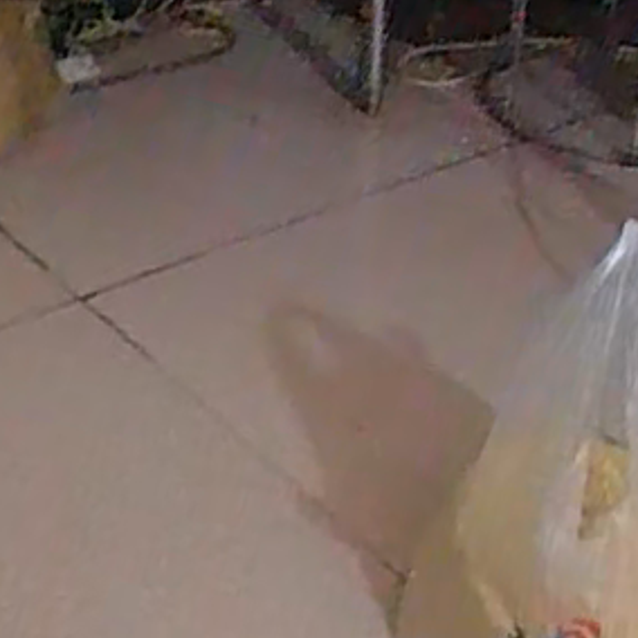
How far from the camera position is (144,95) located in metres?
1.74

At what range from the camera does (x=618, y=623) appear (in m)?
0.72

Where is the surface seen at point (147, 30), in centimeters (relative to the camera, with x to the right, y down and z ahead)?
(-23.0, -38.6, 171.8)

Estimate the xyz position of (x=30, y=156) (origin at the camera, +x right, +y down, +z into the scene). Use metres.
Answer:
(-0.391, -0.220, 1.749)

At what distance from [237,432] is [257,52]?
71.9 centimetres

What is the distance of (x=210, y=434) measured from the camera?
3.647ft

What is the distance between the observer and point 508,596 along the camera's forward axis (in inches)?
31.45

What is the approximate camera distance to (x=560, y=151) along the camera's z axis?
1.49 metres

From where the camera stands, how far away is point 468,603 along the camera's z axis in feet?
2.74

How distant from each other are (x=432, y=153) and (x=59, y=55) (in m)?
0.54

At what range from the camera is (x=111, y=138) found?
69.05 inches

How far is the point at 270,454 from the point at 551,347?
389mm

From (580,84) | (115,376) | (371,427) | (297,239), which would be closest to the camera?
(371,427)

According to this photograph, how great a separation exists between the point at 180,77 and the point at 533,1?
0.51 m

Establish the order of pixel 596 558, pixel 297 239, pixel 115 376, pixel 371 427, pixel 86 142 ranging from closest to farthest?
pixel 596 558 → pixel 371 427 → pixel 115 376 → pixel 297 239 → pixel 86 142

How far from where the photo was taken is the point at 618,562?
71.7 cm

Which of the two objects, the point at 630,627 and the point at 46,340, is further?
the point at 46,340

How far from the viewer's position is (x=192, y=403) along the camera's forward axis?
3.785ft

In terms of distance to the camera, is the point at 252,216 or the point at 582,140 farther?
the point at 252,216

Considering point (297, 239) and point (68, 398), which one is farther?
point (297, 239)

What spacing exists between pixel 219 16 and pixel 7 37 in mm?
277

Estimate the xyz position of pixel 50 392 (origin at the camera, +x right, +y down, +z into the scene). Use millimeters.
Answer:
(-240, 65, 1167)

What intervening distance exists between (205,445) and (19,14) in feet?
2.71
